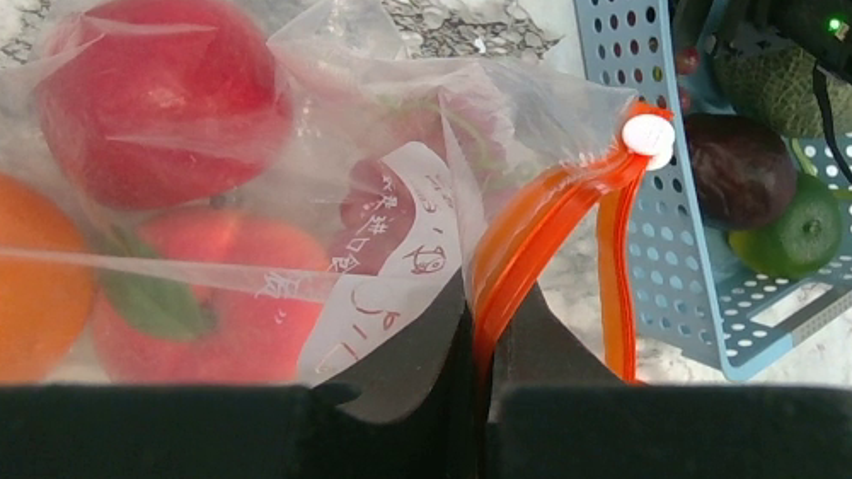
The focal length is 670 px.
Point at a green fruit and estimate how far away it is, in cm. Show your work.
Location: (796, 236)
Opposite edges: (752, 269), (836, 197)
Size in pixels = √((836 - 752)² + (269 - 197)²) = 111 px
Real size ≈ 7.0 cm
Distance from the camera = focal length × real size / size in pixels = 670 × 7.0 / 111 = 42.3 cm
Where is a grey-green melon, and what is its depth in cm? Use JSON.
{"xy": [776, 80], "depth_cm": 38.6}
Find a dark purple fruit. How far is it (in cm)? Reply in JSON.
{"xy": [740, 167], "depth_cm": 38.7}
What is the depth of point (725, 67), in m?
0.41
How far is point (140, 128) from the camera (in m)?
0.23
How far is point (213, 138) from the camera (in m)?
0.24
